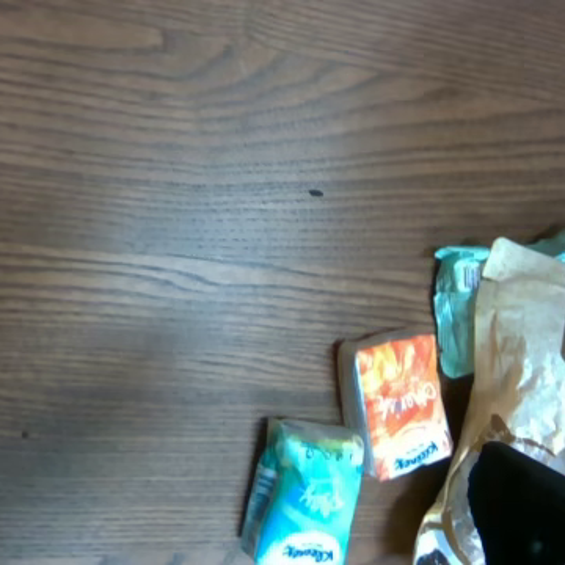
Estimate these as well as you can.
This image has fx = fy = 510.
(1) Actual length of the orange packet seen at (388, 377), please.
Solution: Approximately 7.7 cm.
(2) Width of the orange packet seen at (388, 377) please.
Solution: I'd say 5.4 cm.
(3) Can you tell how far the teal packet seen at (308, 476) is from the camera?
Solution: Maybe 25.7 cm.
